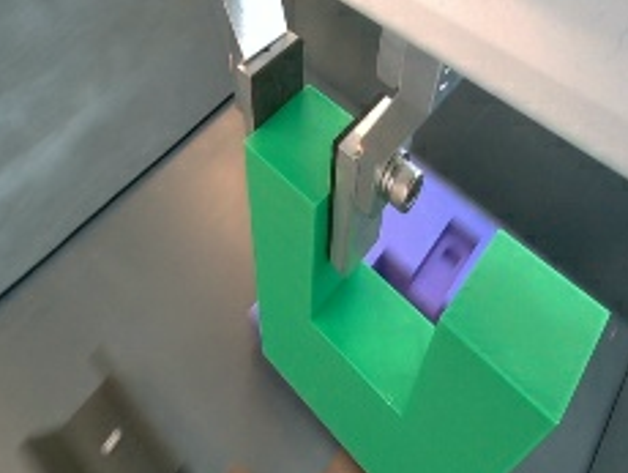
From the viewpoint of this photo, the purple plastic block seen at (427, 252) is 17.1 in away.
